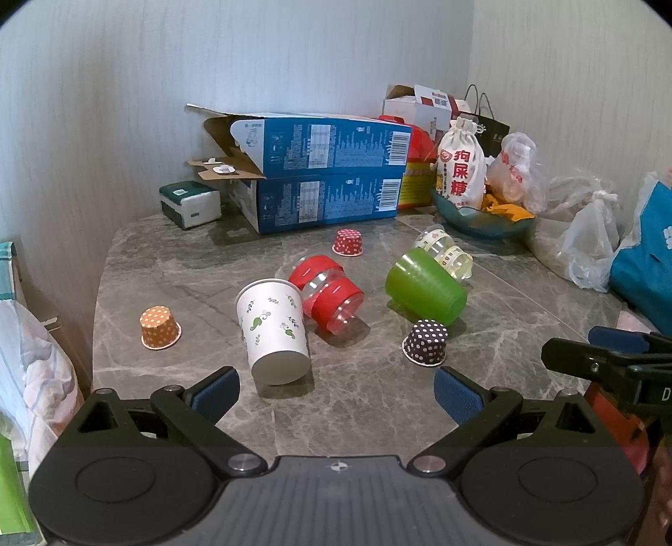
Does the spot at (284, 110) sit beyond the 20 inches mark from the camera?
Yes
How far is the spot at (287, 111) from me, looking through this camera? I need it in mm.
655 millimetres
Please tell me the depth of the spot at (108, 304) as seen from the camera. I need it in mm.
343 millimetres
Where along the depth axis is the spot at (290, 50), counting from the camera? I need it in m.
0.561 metres
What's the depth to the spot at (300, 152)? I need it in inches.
18.5 inches
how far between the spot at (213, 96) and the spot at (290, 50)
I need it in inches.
8.5 inches
